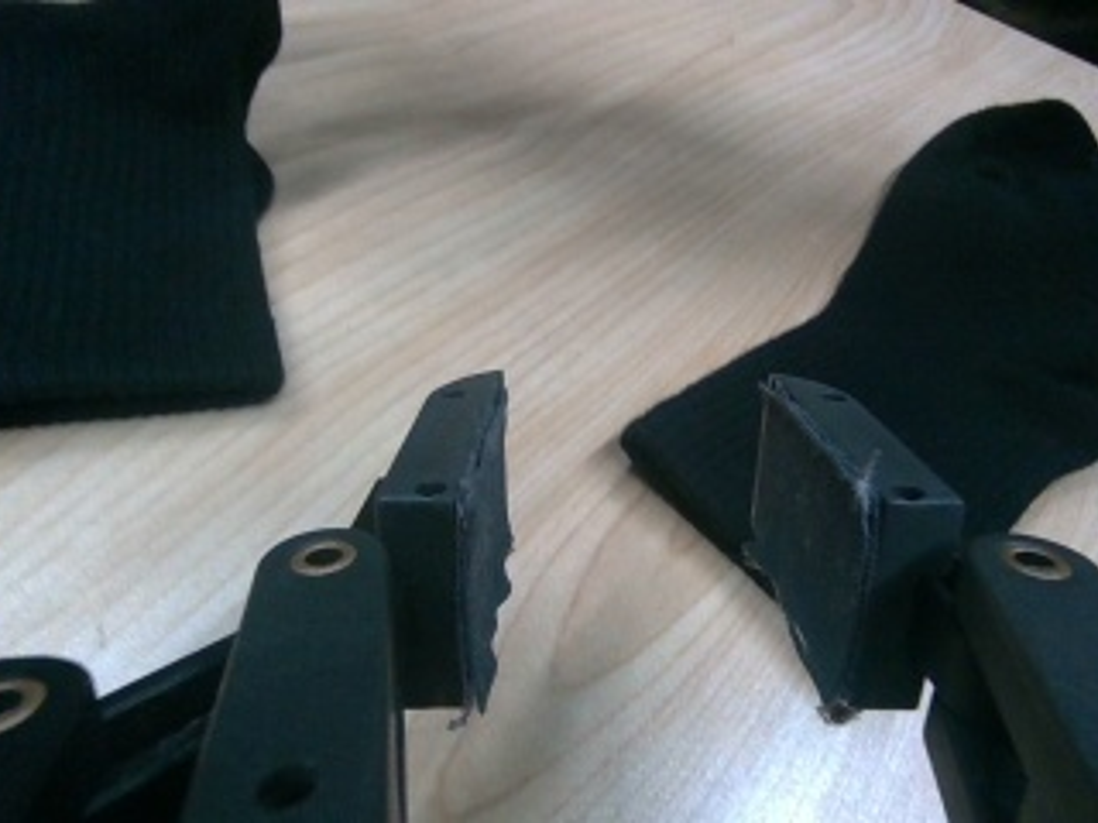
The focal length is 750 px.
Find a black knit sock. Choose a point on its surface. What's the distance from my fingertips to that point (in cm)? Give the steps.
Where the fingertips would meet: pixel (629, 461), depth ≈ 11.4 cm
Black knit sock: pixel (969, 337), depth ≈ 21.9 cm
Forward = object depth - fingertip depth = 21.9 - 11.4 = 10.5 cm
Right of the fingertips ≈ 11.0 cm
Down from the fingertips ≈ -3.0 cm
Distance = sqrt(forward^2 + right^2 + down^2) = sqrt(10.5^2 + 11.0^2 + (-3.0)^2) = 15.5 cm
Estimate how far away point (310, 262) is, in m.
0.19
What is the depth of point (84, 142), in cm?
16.6
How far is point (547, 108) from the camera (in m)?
0.27
